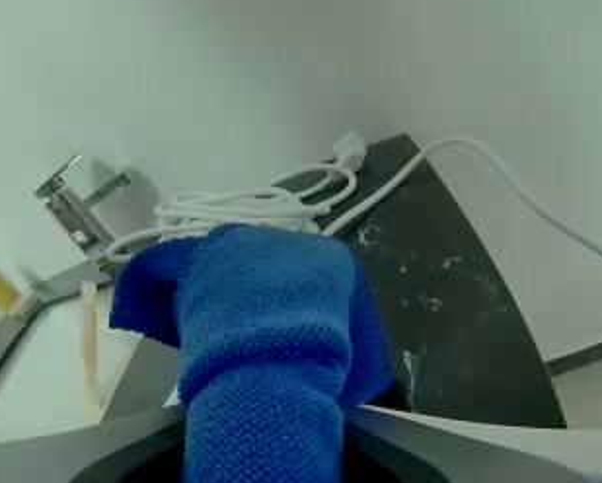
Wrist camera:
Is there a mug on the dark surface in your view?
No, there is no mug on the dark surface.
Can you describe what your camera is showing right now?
A blue textured cloth is at the gripper, in front of a coiled white cable on a dark marbled surface, with a pale wall behind and a silvery fixture at the left.
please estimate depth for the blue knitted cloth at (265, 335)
Roughly 0.072 m
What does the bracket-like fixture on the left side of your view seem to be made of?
Shiny metal
